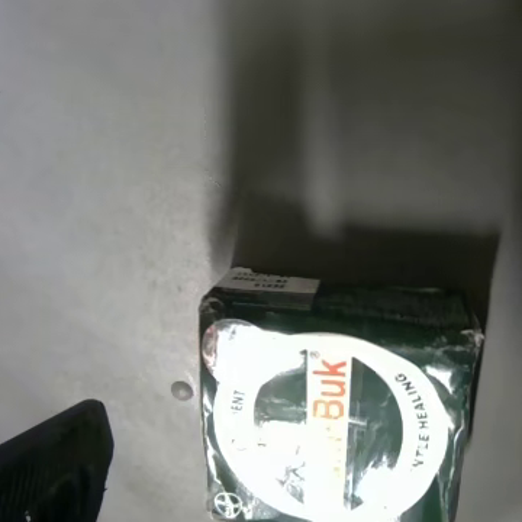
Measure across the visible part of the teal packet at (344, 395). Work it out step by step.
True span ≈ 6.2 cm
Edges: (200, 393), (472, 397)
Span in the image = √((472 − 200)² + (397 − 393)²) = 272 px
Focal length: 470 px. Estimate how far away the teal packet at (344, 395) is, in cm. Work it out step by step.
Depth = focal length × true span ÷ span in the image = 470 × 6.2 ÷ 272 = 10.7 cm
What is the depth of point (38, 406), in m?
0.148
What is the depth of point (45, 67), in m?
0.114
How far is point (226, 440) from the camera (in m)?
0.114
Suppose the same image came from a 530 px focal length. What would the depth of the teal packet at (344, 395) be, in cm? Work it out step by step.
Depth = focal length × true span ÷ span in the image = 530 × 6.2 ÷ 272 = 12.1 cm
